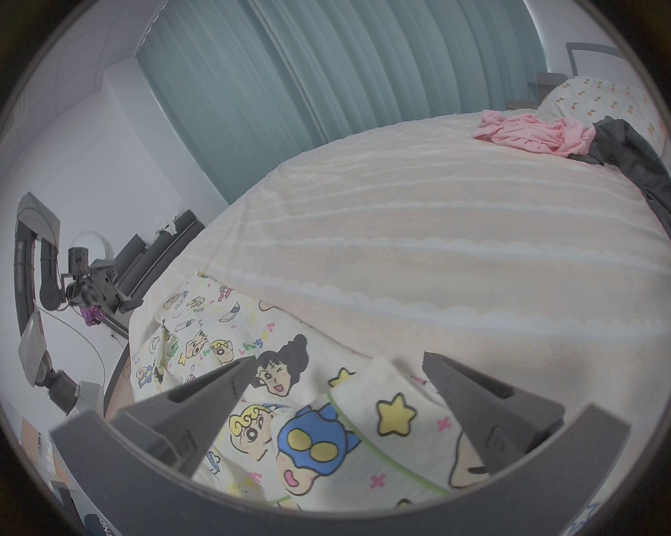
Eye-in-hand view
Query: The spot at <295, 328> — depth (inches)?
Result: 6.3
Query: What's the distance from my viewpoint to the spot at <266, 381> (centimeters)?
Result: 12.6
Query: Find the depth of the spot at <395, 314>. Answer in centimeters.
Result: 13.6
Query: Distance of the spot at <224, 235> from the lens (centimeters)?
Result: 50.2
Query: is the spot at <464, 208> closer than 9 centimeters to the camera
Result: nope
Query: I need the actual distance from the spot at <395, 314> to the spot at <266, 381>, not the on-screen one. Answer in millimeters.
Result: 117
